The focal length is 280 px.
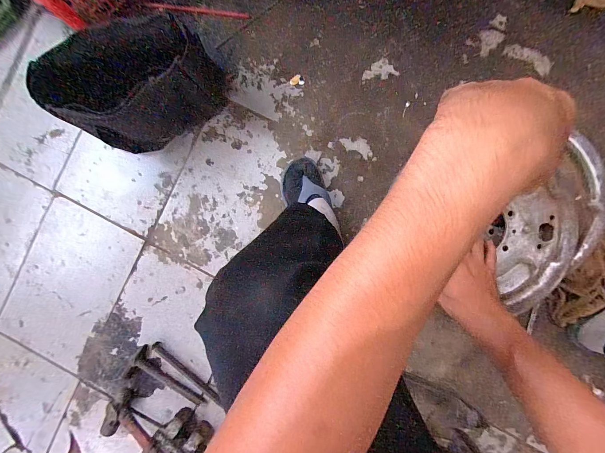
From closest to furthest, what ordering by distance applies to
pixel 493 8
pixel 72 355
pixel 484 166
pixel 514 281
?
pixel 484 166 < pixel 514 281 < pixel 493 8 < pixel 72 355

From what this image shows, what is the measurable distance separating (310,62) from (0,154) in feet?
2.65

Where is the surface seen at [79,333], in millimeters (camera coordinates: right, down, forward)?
(-569, 276, 721)

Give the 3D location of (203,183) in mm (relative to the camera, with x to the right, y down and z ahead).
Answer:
(-243, -107, 695)

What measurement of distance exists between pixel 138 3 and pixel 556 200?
92.3cm

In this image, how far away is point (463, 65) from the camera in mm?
632

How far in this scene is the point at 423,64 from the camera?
25.09 inches

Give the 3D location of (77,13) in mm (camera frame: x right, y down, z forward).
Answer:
(-459, -437, 590)

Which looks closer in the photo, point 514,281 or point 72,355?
point 514,281

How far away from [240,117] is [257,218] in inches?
9.82

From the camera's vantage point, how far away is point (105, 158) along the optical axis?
715 mm

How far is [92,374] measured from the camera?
2.364ft

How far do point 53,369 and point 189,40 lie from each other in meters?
0.90

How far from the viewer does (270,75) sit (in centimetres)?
67.4

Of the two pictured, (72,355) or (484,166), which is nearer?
(484,166)

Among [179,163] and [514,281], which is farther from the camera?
[179,163]

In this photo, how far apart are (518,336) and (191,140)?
0.73 m

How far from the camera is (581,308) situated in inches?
22.85

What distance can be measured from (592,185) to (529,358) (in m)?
0.35

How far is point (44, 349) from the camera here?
2.373ft

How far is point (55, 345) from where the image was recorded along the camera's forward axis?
2.364ft

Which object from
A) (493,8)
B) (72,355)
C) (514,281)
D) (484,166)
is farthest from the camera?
(72,355)

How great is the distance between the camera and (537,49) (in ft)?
1.97
